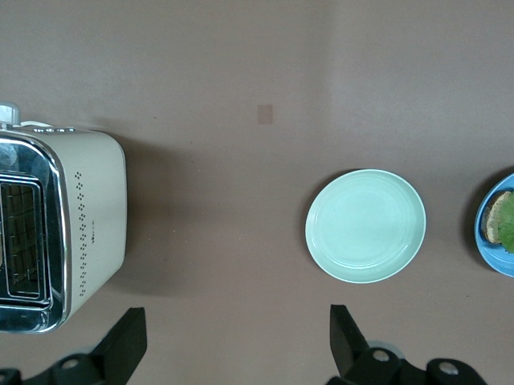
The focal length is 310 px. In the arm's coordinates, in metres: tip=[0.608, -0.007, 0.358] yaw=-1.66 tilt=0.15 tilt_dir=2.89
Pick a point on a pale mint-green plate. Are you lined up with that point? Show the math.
Pale mint-green plate: pixel (366, 220)
Where the gripper would land: (258, 181)
Offset right in the picture: about 0.182 m
Offset up in the picture: about -0.068 m
Picture right, in the arm's axes = (cos(yaw), sin(yaw)) = (cos(-1.66), sin(-1.66)) = (-0.089, -0.996)
Picture up, in the arm's axes = (-sin(yaw), cos(yaw)) = (0.996, -0.089)
Move = offset right * picture right + offset up * picture up = 0.182 * (-0.089, -0.996) + (-0.068) * (0.996, -0.089) = (-0.084, -0.175) m
Goal = tip + move = (0.608, -0.007) + (-0.084, -0.175) = (0.524, -0.182) m
Length of the move = sqrt((-0.084)^2 + (-0.175)^2) = 0.194 m
Lined up (within 0.02 m)? 0.194 >= 0.02, so no
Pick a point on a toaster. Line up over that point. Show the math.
Toaster: pixel (63, 180)
Where the gripper would land: (258, 181)
Offset right in the picture: about -0.214 m
Offset up in the picture: about 0.039 m
Picture right, in the arm's axes = (cos(yaw), sin(yaw)) = (cos(-1.66), sin(-1.66)) = (-0.089, -0.996)
Picture up, in the arm's axes = (-sin(yaw), cos(yaw)) = (0.996, -0.089)
Move = offset right * picture right + offset up * picture up = -0.214 * (-0.089, -0.996) + 0.039 * (0.996, -0.089) = (0.058, 0.210) m
Goal = tip + move = (0.608, -0.007) + (0.058, 0.210) = (0.666, 0.203) m
Length of the move = sqrt(0.058^2 + 0.210^2) = 0.218 m
Lined up to begin with (within 0.02 m)? 0.218 >= 0.02, so no
